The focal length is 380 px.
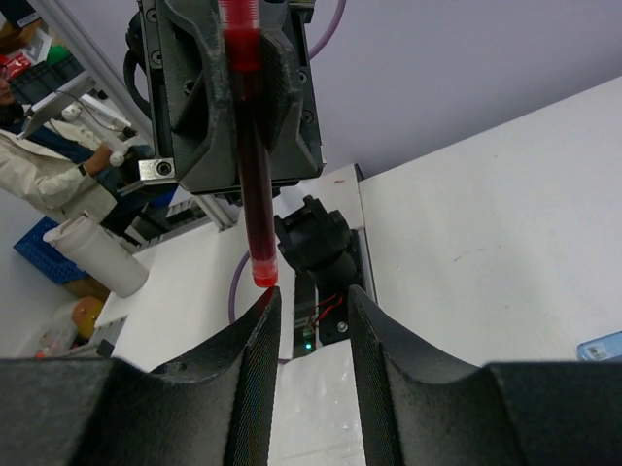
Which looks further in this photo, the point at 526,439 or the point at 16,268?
the point at 16,268

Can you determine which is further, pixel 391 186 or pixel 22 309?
pixel 22 309

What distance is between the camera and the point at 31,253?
215.1cm

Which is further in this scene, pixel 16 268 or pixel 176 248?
pixel 16 268

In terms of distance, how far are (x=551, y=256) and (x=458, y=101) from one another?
1.148ft

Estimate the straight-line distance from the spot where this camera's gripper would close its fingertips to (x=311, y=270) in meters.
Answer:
0.36

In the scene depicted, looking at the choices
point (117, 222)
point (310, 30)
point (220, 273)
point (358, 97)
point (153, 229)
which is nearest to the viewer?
point (310, 30)

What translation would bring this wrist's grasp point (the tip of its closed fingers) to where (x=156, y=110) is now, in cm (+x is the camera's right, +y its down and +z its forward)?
(-6.4, -7.0, 0.4)

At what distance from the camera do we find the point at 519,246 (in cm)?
47.5

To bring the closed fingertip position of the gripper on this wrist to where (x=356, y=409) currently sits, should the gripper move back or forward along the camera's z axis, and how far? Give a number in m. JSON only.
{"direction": "forward", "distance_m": 0.268}

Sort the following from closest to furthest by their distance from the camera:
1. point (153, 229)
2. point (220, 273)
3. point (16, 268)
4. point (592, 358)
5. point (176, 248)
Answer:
point (592, 358) < point (220, 273) < point (176, 248) < point (153, 229) < point (16, 268)

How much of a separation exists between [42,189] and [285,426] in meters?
1.58

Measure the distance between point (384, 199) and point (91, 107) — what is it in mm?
1042

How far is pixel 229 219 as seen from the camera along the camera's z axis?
2.674 feet

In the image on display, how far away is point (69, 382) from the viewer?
0.108 feet

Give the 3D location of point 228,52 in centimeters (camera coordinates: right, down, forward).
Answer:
(-2.2, -4.7, 9.5)

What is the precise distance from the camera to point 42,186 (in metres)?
1.52

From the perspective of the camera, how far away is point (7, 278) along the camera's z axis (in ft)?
6.97

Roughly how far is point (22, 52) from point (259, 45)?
126.97 inches

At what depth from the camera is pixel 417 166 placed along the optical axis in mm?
684

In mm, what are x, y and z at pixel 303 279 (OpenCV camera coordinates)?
(-24, 63, 602)

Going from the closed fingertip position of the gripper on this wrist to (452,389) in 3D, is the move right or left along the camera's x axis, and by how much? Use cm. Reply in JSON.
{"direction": "right", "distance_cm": 1.6}

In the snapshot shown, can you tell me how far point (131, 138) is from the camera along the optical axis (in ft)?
4.56

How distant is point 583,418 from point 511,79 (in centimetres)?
74.8

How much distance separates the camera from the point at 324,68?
63.4 cm

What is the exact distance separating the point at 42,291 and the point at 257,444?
9.029ft

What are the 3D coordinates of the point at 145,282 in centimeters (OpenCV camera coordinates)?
(-37.3, 9.5, 81.8)
